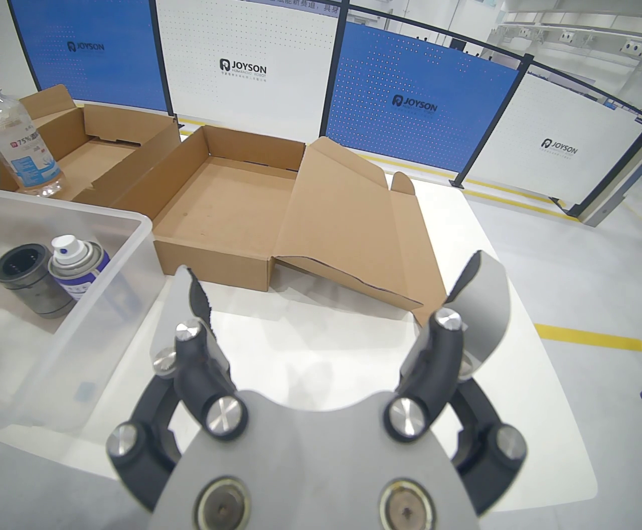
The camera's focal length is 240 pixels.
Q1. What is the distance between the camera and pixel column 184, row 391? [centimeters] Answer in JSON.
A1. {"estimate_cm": 6.7}

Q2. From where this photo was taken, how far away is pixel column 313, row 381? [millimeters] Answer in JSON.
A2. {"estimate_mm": 255}

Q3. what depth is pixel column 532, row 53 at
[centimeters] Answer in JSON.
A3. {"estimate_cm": 215.9}

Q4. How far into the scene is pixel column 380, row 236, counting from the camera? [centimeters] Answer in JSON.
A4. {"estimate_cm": 39.8}

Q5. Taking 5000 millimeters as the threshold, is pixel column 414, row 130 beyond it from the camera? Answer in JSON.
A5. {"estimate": false}

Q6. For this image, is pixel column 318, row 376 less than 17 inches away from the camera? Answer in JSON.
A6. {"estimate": true}

